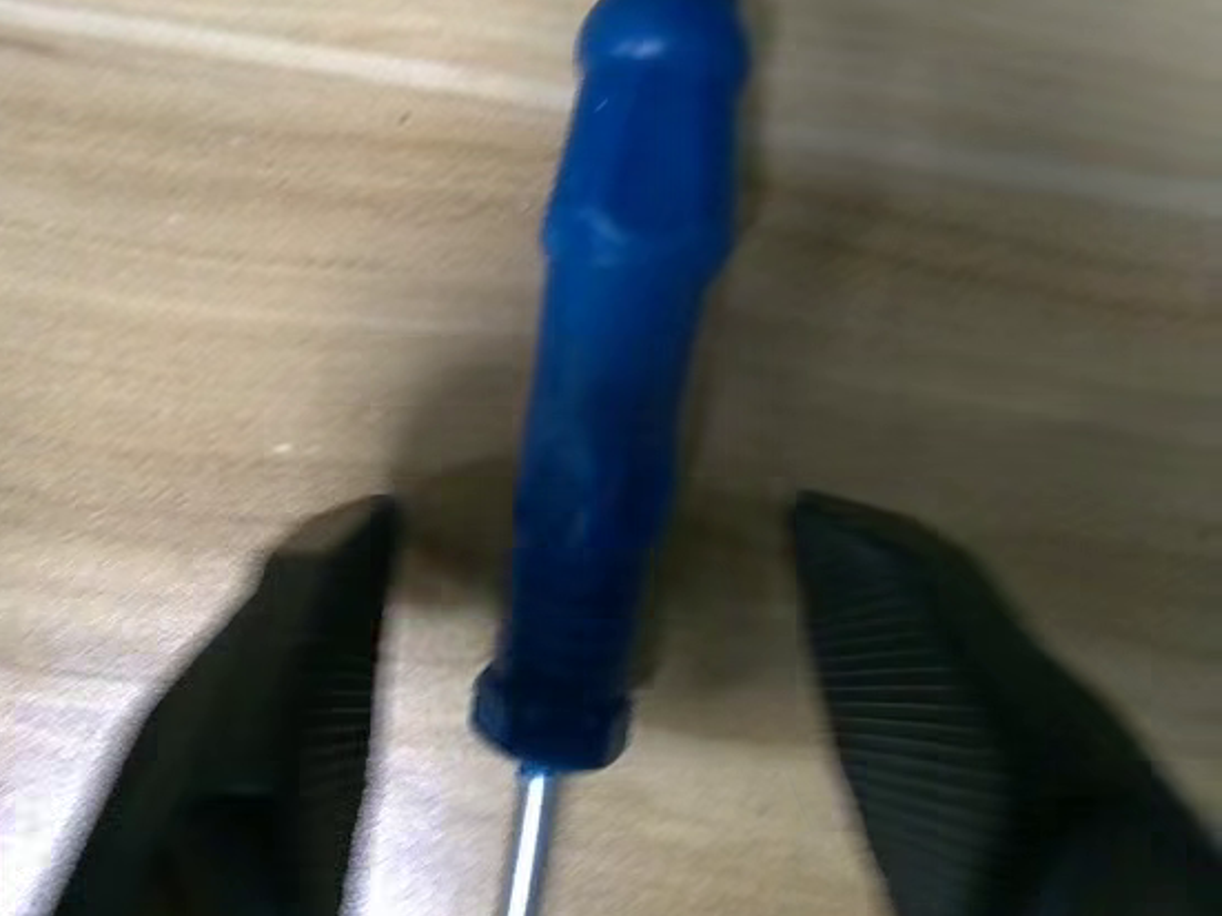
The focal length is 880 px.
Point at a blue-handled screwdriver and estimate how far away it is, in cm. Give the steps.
Position in the image: (637, 231)
Edges: (521, 453), (674, 481)
Size in the image = sqrt((674 - 521)^2 + (481 - 453)^2) = 156 px
Actual size: about 1.6 cm
Distance from the camera = focal length * actual size / size in the image = 880 * 1.6 / 156 = 9.0 cm
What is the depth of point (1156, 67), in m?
0.10
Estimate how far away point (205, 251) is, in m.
0.10
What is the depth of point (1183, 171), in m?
0.10
